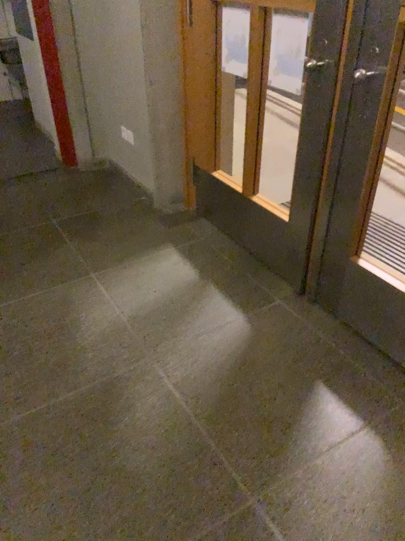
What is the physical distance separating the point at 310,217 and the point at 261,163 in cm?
184

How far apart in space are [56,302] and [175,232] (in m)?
0.85

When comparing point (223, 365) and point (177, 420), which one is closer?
point (177, 420)

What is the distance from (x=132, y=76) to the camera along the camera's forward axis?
2.64 meters

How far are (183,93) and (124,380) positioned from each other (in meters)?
1.61

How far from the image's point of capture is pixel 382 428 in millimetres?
1538

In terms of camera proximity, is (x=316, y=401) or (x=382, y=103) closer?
(x=382, y=103)

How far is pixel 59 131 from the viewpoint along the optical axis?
3330 millimetres

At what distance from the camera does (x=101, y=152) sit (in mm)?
3547

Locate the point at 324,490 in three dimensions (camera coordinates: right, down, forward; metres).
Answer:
(0.37, 0.68, 1.37)

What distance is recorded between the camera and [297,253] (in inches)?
82.0

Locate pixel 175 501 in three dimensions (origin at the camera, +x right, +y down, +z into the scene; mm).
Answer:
(-80, 707, 1352)

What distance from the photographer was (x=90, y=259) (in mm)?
2445

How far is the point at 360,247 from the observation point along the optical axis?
1849 mm

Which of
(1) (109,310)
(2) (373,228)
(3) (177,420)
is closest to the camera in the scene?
(3) (177,420)

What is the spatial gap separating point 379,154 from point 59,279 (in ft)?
5.26

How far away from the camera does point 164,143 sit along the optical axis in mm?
2752

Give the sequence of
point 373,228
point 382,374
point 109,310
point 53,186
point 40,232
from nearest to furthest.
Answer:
point 382,374 → point 373,228 → point 109,310 → point 40,232 → point 53,186

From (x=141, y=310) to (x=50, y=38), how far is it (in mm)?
2025

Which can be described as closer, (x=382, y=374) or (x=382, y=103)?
(x=382, y=103)

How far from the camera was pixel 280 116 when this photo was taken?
4156 mm

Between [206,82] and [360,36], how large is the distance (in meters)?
1.00

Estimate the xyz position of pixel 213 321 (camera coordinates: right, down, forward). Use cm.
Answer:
(5, 25, 203)
